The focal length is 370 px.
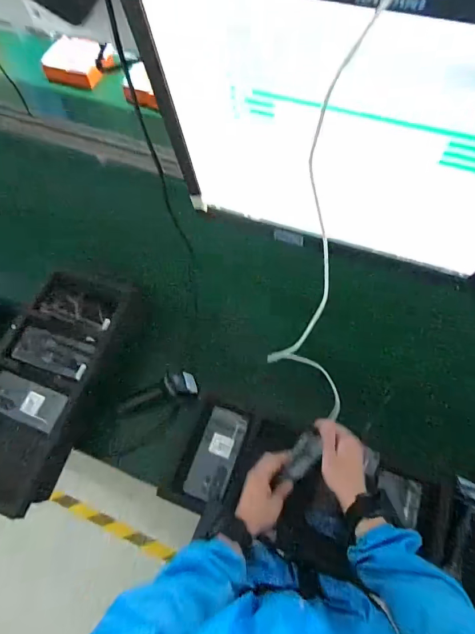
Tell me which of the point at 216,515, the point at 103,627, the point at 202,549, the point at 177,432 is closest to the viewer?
the point at 103,627

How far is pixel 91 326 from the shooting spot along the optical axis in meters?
0.815

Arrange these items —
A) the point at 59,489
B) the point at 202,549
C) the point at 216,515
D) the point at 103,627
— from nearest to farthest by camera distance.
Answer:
the point at 103,627
the point at 202,549
the point at 216,515
the point at 59,489

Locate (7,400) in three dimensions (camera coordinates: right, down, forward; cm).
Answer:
(-45.8, 16.5, 74.6)

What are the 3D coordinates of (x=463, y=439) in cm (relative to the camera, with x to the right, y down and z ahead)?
(42.0, 22.8, 69.7)

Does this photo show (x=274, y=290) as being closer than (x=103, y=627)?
No

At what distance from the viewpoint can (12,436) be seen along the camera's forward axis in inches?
27.42

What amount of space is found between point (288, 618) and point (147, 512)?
1291mm

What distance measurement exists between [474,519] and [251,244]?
643 millimetres

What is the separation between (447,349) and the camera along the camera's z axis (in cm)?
72.3

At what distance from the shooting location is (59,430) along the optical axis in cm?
72.7

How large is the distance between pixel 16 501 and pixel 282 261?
64.7 cm

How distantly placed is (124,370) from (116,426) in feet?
0.383

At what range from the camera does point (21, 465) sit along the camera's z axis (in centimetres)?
67.9

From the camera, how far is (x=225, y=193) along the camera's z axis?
49.8cm

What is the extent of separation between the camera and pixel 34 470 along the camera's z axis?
685 millimetres

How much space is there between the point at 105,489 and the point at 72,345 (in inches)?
37.22

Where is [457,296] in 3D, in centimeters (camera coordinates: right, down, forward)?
(40.4, -3.7, 68.8)

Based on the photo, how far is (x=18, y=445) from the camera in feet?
2.277

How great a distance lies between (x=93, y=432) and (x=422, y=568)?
1.974ft

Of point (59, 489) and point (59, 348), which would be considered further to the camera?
point (59, 489)

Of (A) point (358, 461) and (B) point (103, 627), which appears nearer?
(B) point (103, 627)

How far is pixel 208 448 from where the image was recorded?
0.716 metres
